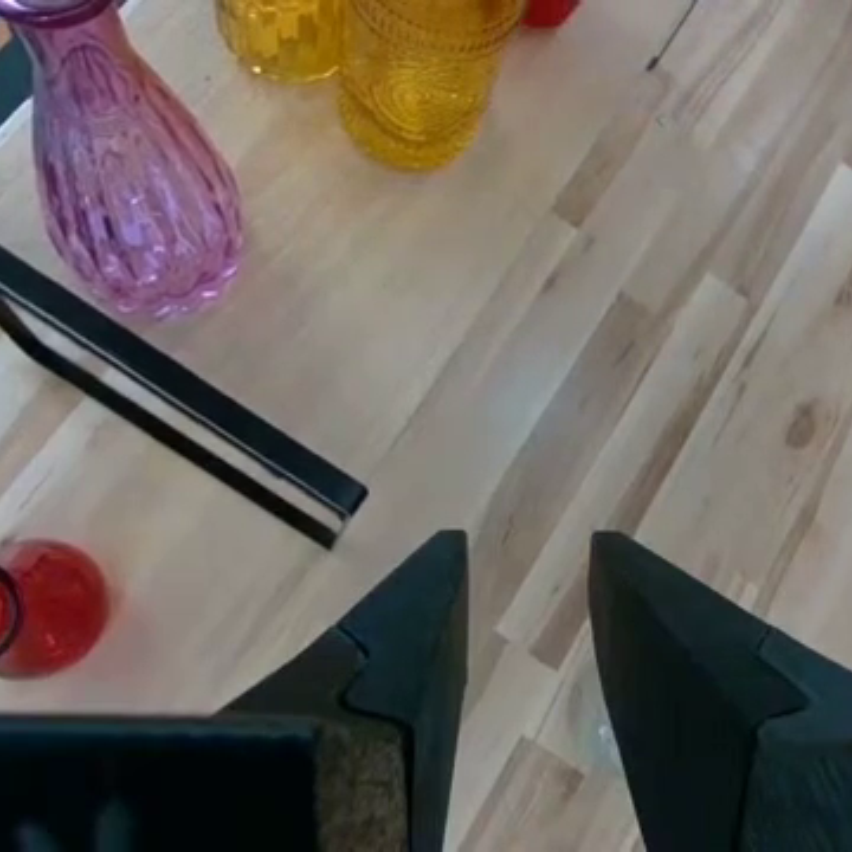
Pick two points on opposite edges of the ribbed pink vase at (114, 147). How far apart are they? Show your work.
Real size ≈ 4.8 cm
Edges: (37, 170), (194, 125)
Size in the image = sqrt((194 - 37)^2 + (170 - 125)^2) = 163 px
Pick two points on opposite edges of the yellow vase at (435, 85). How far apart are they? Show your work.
Real size ≈ 6.0 cm
Edges: (341, 85), (491, 85)
Size in the image = 491 - 341 = 150 px
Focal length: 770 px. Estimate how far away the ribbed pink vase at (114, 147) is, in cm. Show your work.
Depth = focal length * real size / size in the image = 770 * 4.8 / 163 = 22.7 cm
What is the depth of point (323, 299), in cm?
31.3
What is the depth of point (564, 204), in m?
0.512
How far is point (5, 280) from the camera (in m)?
0.260
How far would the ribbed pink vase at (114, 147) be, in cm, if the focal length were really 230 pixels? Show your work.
Depth = focal length * real size / size in the image = 230 * 4.8 / 163 = 6.8 cm
